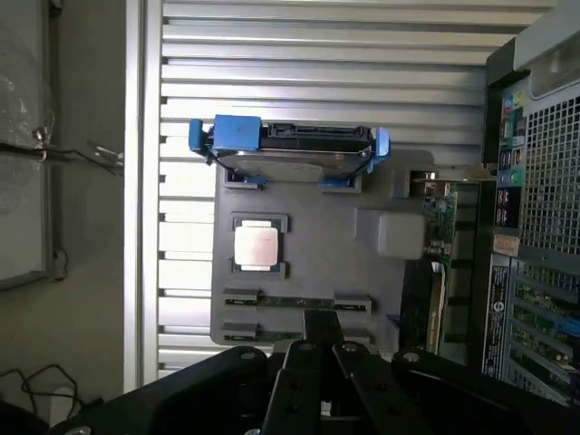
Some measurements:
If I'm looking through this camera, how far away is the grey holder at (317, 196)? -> 36cm.
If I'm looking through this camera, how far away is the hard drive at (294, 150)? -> 21cm.
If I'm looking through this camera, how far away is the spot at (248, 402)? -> 10cm.
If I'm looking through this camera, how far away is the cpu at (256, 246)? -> 35cm.
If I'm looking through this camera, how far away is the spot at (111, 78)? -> 115cm.
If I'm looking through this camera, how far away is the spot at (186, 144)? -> 37cm.
